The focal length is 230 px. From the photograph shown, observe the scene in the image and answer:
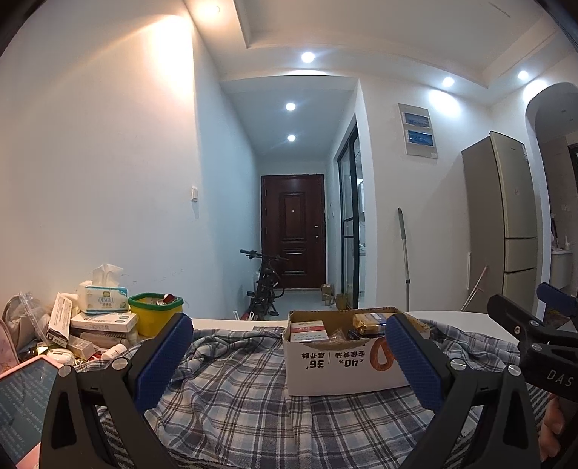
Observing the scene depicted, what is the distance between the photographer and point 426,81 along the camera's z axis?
5.192ft

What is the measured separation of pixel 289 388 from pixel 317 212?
13.498ft

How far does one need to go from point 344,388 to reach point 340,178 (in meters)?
3.217

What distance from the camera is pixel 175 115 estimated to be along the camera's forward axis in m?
1.073

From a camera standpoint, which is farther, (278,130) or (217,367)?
(278,130)

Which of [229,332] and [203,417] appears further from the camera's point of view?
[229,332]

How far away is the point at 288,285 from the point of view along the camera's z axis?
4263 mm

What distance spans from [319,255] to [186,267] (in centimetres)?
322.6

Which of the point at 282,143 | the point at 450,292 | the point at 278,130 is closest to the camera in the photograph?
the point at 450,292

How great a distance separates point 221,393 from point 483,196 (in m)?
2.069

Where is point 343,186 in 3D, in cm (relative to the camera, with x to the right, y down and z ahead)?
(75.7, -67.4, 313.0)

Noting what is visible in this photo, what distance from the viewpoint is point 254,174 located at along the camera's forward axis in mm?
3748

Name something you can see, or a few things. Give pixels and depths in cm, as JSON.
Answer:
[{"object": "tissue pack", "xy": [102, 298], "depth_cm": 39.8}, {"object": "yellow bin", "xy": [156, 313], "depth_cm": 43.2}, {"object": "open cardboard box", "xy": [342, 363], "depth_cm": 26.8}]

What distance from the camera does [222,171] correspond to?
1.996 metres

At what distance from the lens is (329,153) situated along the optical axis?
146.12 inches

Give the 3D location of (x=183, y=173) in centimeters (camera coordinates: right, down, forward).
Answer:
(-62.5, -37.2, 125.3)

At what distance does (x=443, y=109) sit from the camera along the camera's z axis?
63.60 inches

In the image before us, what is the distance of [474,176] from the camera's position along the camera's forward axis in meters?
1.449
